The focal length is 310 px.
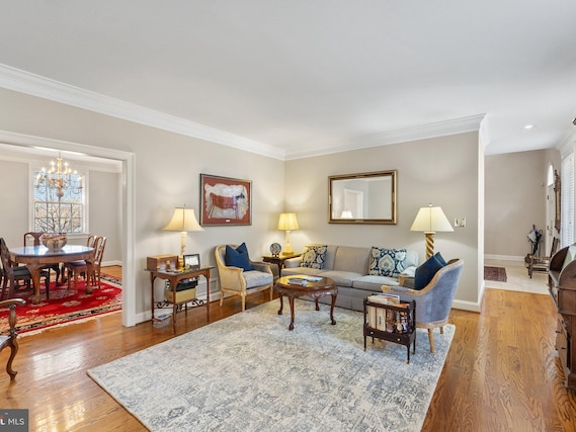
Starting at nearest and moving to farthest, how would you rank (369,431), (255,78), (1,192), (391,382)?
(369,431)
(391,382)
(255,78)
(1,192)

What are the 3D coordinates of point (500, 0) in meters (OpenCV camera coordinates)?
(1.33, -1.35, 1.95)

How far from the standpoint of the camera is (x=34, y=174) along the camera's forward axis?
668 centimetres

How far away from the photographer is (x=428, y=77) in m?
3.03

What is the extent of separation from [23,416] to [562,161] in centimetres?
861

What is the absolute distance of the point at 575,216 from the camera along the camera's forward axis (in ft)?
16.5

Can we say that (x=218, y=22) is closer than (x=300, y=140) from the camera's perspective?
Yes

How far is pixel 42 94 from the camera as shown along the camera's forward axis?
3019 mm

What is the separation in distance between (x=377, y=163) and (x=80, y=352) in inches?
184

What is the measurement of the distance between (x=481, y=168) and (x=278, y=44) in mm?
3684

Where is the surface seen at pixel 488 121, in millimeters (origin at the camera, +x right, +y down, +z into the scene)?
(2918, -1373, 4536)

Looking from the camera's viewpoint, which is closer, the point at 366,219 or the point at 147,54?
the point at 147,54

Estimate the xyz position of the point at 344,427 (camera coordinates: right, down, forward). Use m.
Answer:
(0.36, 1.33, 1.94)

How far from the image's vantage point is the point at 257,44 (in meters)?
2.43

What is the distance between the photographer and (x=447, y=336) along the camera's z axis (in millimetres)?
3462

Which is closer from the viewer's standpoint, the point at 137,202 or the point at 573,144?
the point at 137,202

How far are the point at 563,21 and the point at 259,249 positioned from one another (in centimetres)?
473

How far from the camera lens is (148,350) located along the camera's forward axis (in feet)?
9.91

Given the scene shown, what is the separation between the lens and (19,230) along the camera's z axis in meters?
6.47

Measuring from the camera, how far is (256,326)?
3.68m

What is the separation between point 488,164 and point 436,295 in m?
6.98

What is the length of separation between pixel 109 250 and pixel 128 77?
622 cm

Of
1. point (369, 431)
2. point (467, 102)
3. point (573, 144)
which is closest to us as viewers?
point (369, 431)
